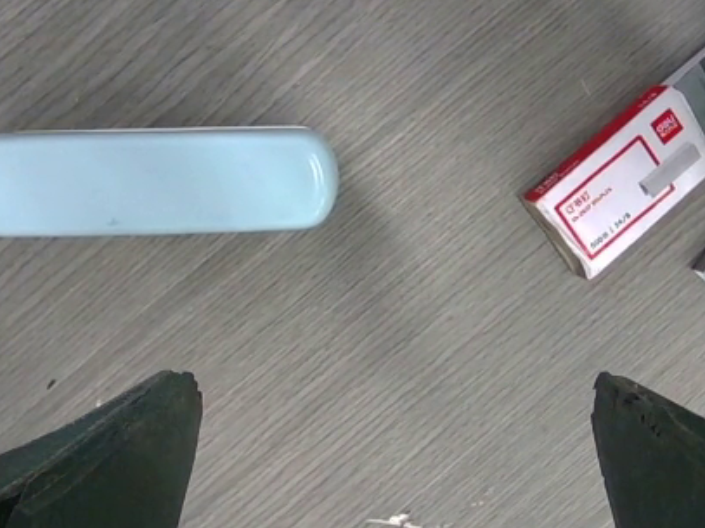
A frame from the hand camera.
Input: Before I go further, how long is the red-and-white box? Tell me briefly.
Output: The longest side of the red-and-white box is approximately 71 millimetres.
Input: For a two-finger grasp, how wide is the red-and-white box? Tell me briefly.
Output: Edge to edge, the red-and-white box spans 41 millimetres.
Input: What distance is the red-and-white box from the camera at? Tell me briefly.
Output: Looking through the camera, the red-and-white box is about 254 millimetres away.
